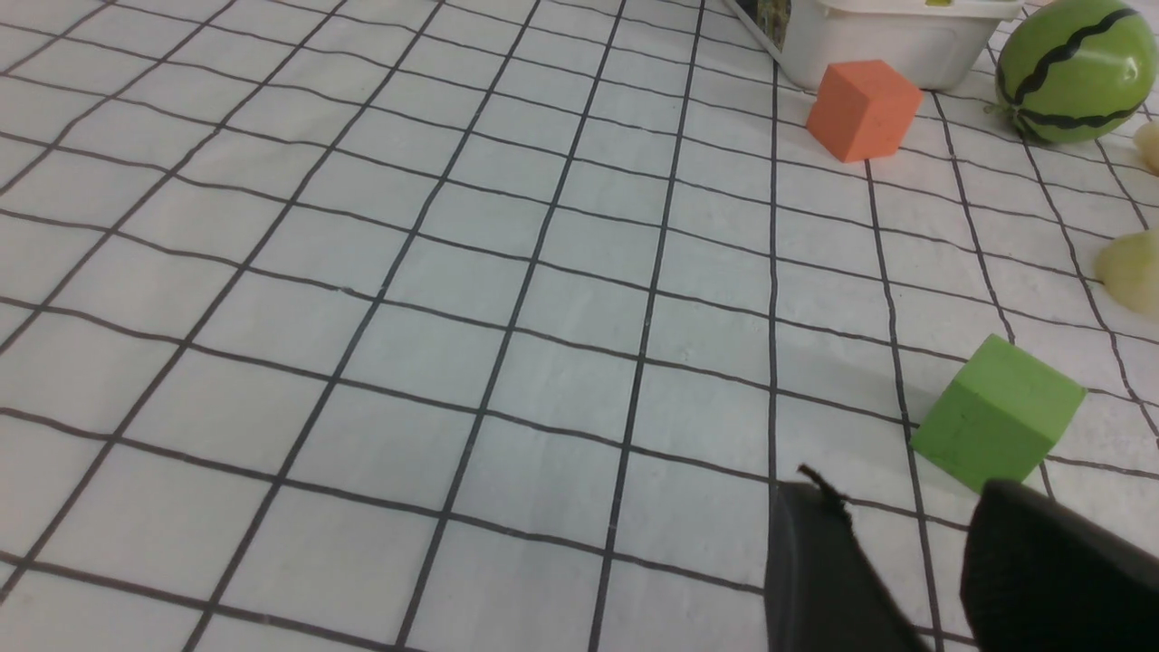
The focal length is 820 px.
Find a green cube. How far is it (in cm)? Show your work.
Location: (996, 411)
Edge pixels: (957, 478), (1038, 360)
Size in pixels = sqrt((1038 - 957)**2 + (478 - 360)**2) = 143 px
Real size ~ 4.7 cm
Depth = focal length * real size / size in pixels = 820 * 4.7 / 143 = 27.0 cm
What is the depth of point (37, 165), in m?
0.306
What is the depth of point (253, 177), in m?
0.325
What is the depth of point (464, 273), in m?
0.306
